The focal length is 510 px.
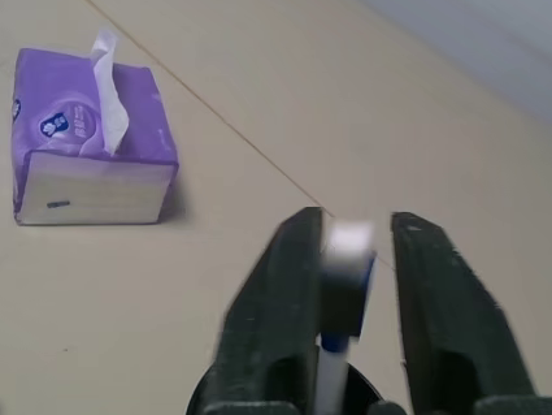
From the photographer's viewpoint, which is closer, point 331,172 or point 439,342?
point 439,342

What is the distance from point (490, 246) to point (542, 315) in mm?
90

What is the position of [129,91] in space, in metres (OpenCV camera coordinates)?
(-0.113, -0.089, 0.396)

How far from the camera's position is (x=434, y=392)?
0.085 metres

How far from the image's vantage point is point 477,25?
4.339 feet

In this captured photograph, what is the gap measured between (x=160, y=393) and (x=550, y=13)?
1311 mm

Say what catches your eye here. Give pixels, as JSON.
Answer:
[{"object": "pen", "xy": [346, 290]}]

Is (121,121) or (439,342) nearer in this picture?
(439,342)

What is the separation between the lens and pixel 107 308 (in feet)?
1.069

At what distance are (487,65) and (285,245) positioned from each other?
140.7 centimetres

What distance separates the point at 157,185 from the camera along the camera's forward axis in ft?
1.191

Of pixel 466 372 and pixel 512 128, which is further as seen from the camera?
pixel 512 128

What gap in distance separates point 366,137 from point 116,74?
1.087 feet

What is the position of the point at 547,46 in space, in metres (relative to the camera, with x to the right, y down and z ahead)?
(0.680, -0.404, 1.236)

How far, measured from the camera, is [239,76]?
61.5 centimetres

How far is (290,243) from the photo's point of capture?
10.9 centimetres

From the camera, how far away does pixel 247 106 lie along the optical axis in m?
0.572

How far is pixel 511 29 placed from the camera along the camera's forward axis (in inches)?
50.24
